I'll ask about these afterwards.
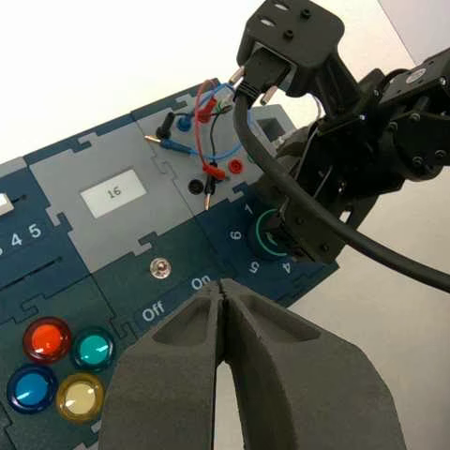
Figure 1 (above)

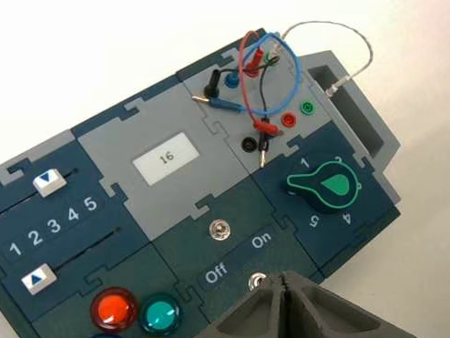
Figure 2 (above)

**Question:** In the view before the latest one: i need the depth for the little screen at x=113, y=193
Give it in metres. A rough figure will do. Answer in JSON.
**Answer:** {"estimate_m": 0.34}

